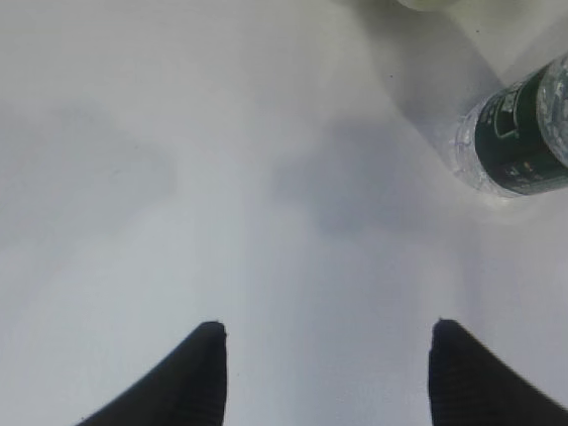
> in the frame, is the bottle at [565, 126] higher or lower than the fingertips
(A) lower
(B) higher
(B)
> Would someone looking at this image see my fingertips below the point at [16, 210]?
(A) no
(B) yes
(B)
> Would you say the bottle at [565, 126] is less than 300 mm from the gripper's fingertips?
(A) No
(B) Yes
(B)
